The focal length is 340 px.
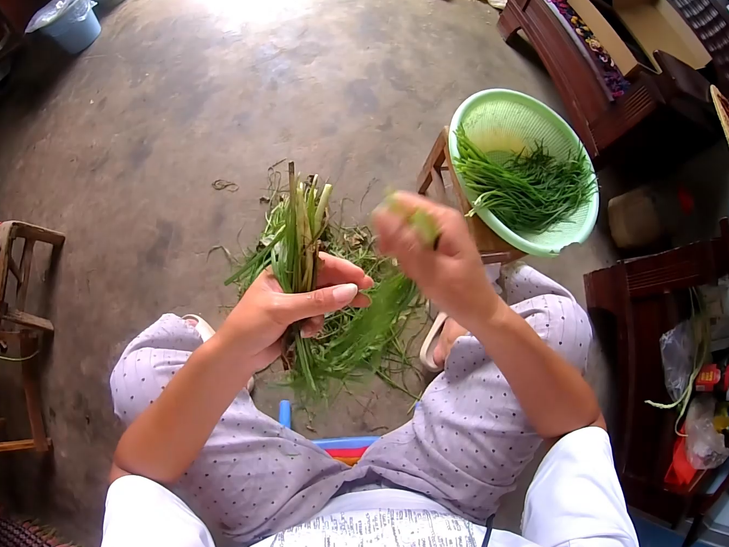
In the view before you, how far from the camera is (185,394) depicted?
25.1 centimetres

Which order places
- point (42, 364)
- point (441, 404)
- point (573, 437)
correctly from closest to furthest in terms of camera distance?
1. point (573, 437)
2. point (441, 404)
3. point (42, 364)

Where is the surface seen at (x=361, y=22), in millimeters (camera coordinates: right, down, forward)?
(27, -931, 999)

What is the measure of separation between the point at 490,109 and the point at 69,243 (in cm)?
123.1

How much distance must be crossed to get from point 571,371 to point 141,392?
0.458m

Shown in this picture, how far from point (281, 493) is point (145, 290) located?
2.271 ft

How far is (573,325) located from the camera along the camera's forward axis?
34.7 cm

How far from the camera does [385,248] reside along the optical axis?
23.1 centimetres

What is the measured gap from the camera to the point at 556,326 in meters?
0.352

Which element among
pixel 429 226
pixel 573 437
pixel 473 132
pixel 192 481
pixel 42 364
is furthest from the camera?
pixel 42 364

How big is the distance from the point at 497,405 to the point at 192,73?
125.6cm

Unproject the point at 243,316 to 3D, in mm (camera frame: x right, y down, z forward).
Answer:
(-95, 34, 250)

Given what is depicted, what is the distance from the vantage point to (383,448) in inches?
19.55

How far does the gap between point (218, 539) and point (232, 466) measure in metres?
0.165

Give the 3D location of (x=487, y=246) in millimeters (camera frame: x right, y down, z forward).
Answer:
(231, -49, 596)

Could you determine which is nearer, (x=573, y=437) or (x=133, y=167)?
(x=573, y=437)

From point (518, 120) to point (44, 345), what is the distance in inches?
58.43

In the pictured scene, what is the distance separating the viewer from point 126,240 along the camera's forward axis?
0.794 meters

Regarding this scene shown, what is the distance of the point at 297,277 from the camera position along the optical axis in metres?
0.264

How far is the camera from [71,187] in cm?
78.2

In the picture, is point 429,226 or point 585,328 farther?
point 585,328

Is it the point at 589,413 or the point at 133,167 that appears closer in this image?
the point at 589,413

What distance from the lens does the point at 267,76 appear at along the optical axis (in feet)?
3.051
